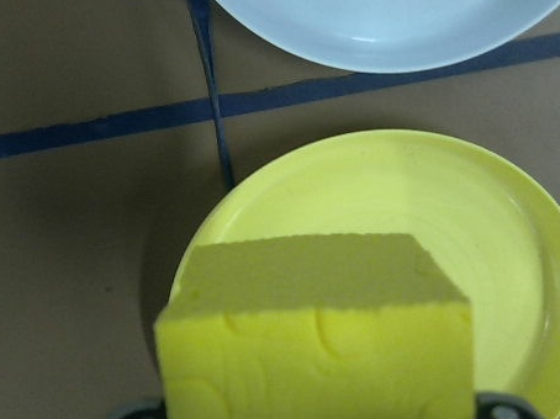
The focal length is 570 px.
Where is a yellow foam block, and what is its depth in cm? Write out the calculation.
Position in the image: (304, 343)
Opposite edges: (157, 342), (471, 342)
Apparent span = 471 − 157 = 314 px
Physical span ≈ 5.9 cm
Distance = focal length × physical span ÷ apparent span = 570 × 5.9 ÷ 314 = 10.7 cm
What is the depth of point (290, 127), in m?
0.253
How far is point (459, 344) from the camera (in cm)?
10.7
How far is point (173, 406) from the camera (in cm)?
10.8
